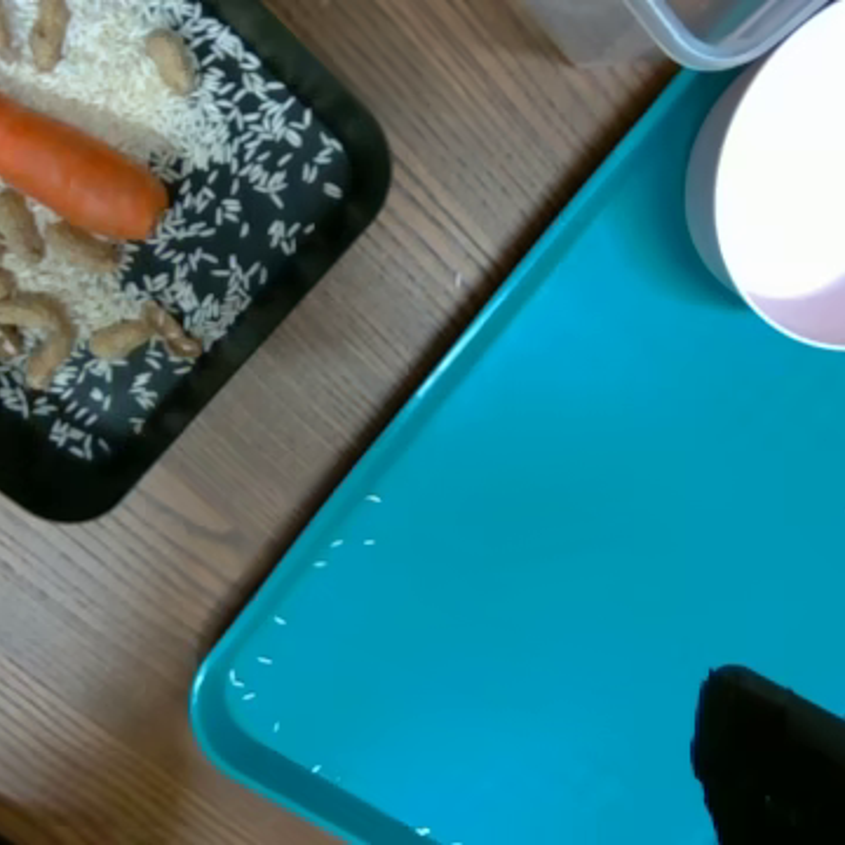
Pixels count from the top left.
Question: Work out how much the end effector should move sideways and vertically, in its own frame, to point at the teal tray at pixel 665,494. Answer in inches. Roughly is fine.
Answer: The gripper should go 6 in to the right and 4 in down.

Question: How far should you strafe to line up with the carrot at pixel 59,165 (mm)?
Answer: Estimate: 93 mm to the left.

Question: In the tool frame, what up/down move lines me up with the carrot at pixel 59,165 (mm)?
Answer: The gripper's vertical error to the carrot at pixel 59,165, expressed in its own frame, is 38 mm up.

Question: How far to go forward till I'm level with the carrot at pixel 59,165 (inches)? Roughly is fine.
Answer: The carrot at pixel 59,165 is 8 in ahead.

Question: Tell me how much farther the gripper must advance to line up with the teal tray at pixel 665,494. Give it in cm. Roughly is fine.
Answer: 22 cm from the fingertips.

